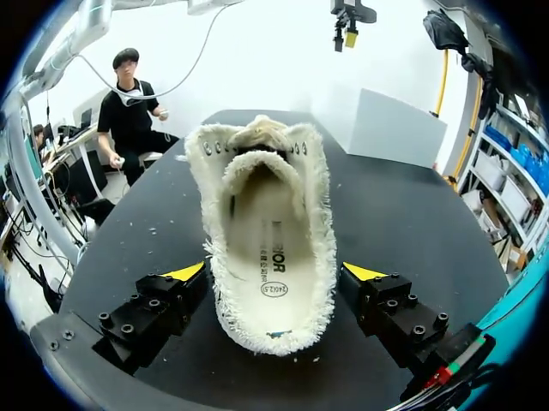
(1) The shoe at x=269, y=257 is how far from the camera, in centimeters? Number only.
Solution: 12.0
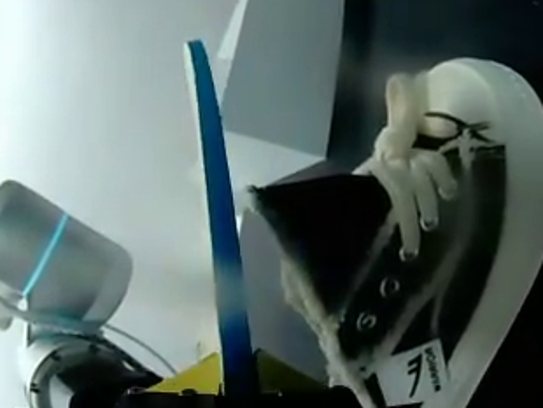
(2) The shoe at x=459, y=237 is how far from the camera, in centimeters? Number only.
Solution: 15.3
